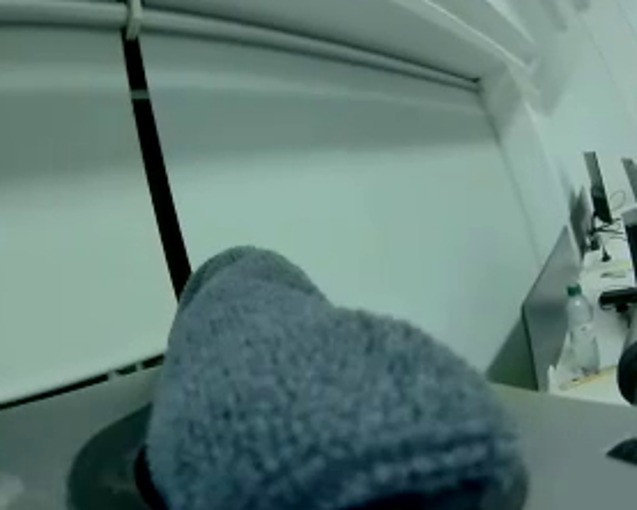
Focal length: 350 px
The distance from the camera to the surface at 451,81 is 1.363 meters.
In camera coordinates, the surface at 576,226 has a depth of 1.554 meters.
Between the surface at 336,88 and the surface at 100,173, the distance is 0.642 meters.
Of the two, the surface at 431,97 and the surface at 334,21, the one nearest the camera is the surface at 334,21.
